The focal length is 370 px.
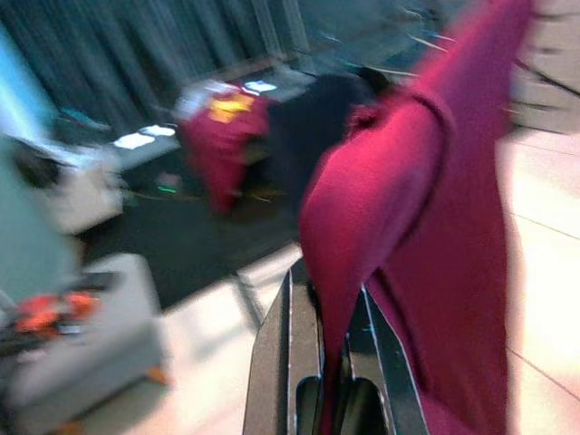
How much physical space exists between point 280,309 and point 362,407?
0.077ft

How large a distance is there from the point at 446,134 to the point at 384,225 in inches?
1.44

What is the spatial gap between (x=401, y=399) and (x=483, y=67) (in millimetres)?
100

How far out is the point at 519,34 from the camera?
0.397 feet

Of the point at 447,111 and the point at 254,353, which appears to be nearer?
the point at 254,353

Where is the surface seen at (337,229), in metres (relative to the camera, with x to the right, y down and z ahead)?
(0.009, 0.003, 0.076)

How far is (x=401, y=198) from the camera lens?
82 millimetres

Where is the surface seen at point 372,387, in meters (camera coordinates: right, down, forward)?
(0.014, 0.031, 0.065)

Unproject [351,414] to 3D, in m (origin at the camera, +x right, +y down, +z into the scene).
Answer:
(0.011, 0.038, 0.070)

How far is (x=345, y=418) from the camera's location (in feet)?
0.233

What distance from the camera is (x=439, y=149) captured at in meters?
0.094

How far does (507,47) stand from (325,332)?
0.364 feet

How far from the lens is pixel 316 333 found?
70 millimetres

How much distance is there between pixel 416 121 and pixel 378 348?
0.056m

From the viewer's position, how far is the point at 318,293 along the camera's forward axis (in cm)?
7.7

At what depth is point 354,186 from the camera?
77 mm

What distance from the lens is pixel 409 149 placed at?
87mm

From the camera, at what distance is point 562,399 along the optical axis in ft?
2.971
